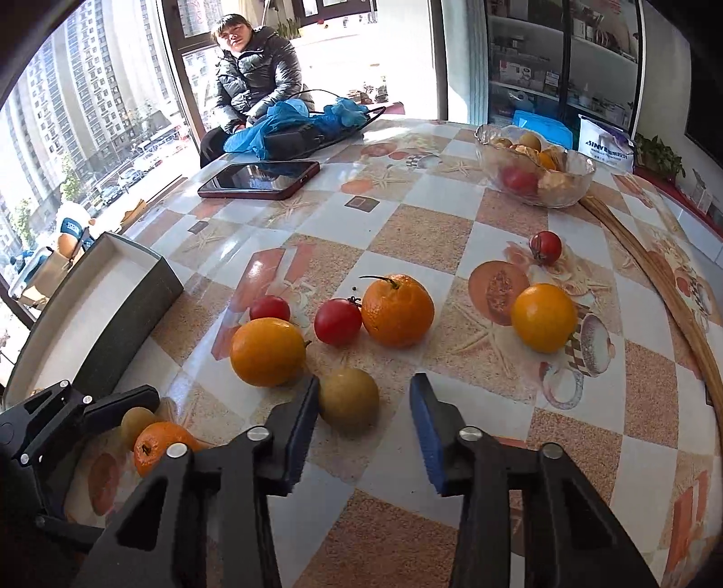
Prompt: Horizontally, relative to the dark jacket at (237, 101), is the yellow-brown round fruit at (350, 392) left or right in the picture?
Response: right

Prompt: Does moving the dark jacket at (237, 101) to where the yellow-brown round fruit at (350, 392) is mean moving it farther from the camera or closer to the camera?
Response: closer

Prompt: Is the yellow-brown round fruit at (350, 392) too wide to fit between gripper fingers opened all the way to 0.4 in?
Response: Yes

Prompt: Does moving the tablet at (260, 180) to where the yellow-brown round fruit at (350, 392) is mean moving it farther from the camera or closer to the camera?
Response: closer

